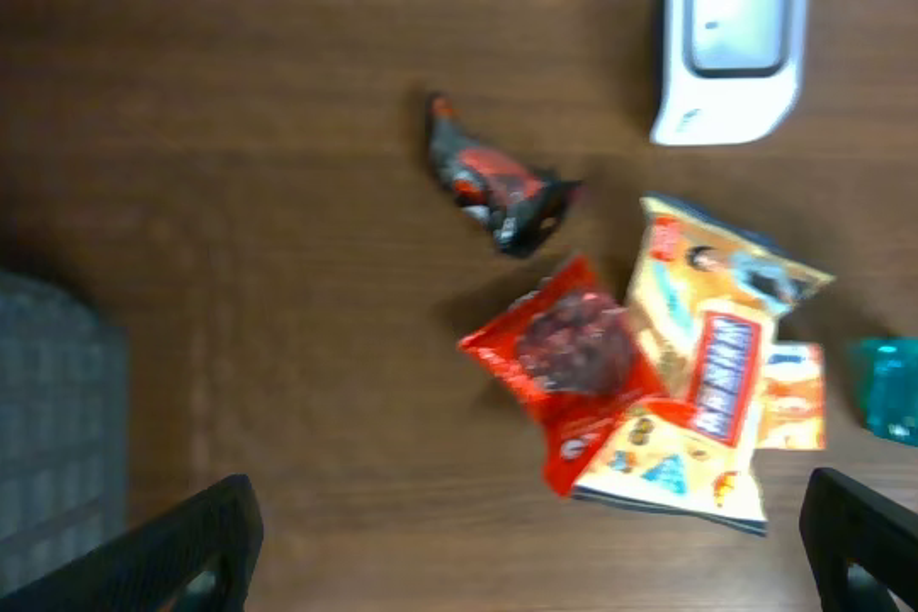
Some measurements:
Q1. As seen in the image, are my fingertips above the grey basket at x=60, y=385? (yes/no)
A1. no

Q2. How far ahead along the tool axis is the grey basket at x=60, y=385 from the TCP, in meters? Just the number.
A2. 0.191

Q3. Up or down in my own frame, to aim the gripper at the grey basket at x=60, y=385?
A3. down

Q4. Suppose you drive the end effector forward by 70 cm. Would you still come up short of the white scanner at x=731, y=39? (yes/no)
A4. no

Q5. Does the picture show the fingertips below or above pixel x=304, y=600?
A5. above

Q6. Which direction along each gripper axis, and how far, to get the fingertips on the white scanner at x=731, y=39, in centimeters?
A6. right by 13.0, then up by 7.2, then forward by 33.3

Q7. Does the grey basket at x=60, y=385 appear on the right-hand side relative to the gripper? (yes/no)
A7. no

